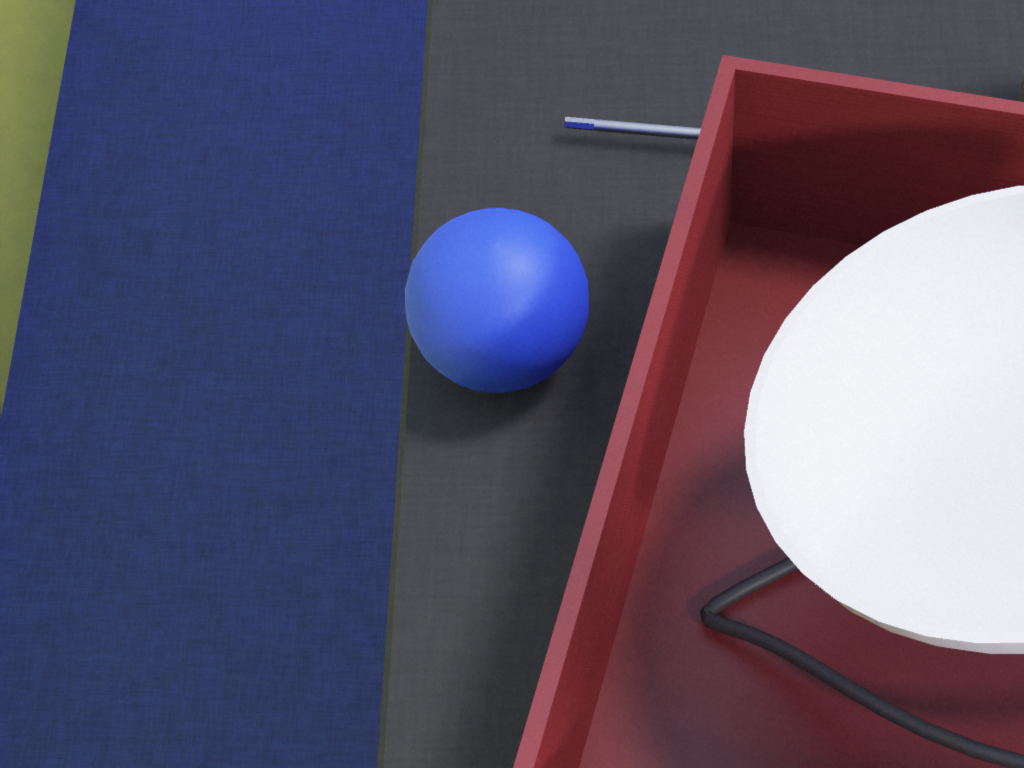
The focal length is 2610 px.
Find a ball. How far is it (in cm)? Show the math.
Location: (496, 300)
Opposite edges: (497, 208), (497, 392)
Apparent size = 392 − 208 = 184 px
Physical size ≈ 5.6 cm
Depth = focal length × physical size / apparent size = 2610 × 5.6 / 184 = 79.4 cm
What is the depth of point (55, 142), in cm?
186.3
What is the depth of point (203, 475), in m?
1.683
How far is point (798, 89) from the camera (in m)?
0.794
